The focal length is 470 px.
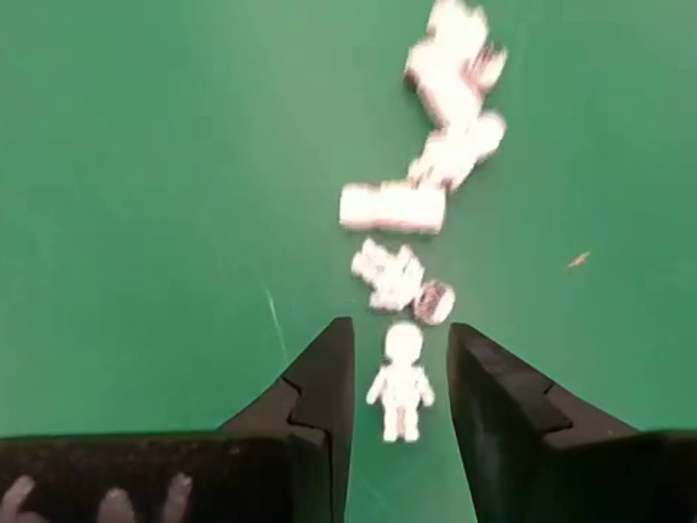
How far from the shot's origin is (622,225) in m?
0.163

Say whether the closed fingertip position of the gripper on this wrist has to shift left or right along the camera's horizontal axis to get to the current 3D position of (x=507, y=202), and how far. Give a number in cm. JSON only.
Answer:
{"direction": "right", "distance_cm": 4.4}

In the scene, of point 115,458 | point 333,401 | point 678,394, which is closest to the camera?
point 115,458

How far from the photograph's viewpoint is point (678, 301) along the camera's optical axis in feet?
0.519

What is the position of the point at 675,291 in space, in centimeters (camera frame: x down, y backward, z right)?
(1.0, -15.9, 11.3)

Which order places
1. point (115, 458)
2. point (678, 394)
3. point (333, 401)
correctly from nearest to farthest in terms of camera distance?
point (115, 458), point (333, 401), point (678, 394)

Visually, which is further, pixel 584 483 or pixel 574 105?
pixel 574 105

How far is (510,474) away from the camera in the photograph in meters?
0.067

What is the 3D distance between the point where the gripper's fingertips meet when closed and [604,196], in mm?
105

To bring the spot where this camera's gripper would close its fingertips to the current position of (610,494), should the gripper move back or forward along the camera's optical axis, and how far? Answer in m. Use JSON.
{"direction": "back", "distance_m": 0.065}

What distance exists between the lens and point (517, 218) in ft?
0.537

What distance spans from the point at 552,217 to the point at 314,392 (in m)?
0.126

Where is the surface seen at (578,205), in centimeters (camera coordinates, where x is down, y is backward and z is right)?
(-2.0, -16.4, 8.2)

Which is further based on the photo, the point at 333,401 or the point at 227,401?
the point at 227,401

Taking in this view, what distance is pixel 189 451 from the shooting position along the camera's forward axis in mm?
36

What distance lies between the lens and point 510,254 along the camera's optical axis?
0.529 ft

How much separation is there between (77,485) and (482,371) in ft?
0.196

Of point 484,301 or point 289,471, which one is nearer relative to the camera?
point 289,471

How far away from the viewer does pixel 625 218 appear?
163 mm

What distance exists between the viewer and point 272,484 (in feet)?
0.139

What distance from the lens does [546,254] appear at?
0.529ft

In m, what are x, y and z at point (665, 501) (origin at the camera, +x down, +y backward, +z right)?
(0.019, -0.037, 0.026)

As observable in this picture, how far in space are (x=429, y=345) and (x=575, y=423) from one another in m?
0.095

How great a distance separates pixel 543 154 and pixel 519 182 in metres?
0.014

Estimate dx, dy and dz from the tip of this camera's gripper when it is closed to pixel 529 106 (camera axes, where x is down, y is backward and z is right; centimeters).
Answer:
(-7.6, -6.2, 5.4)

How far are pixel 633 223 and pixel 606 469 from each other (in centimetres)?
14.5

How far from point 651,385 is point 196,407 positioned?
15.1 centimetres
